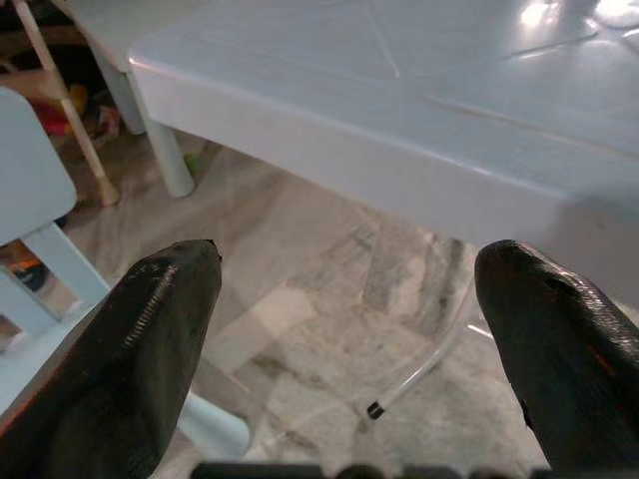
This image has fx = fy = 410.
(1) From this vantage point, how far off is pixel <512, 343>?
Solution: 84 mm.
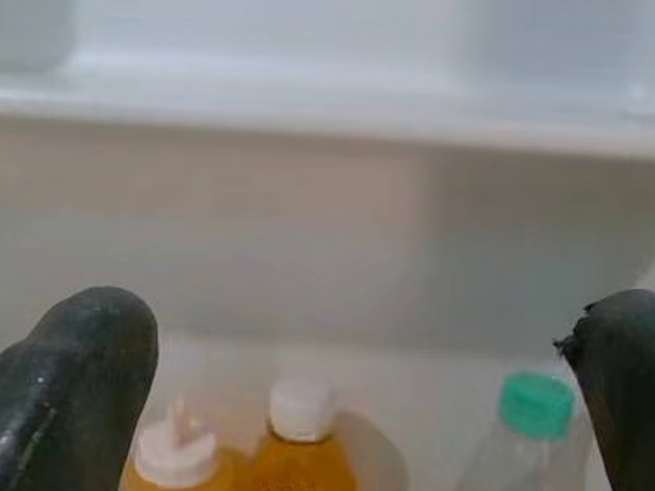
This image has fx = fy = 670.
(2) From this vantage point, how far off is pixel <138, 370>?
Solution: 91 mm.
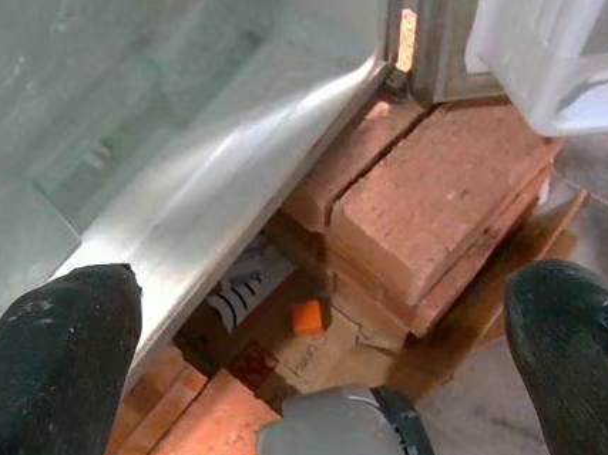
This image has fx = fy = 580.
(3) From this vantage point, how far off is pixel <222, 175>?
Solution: 404 mm.
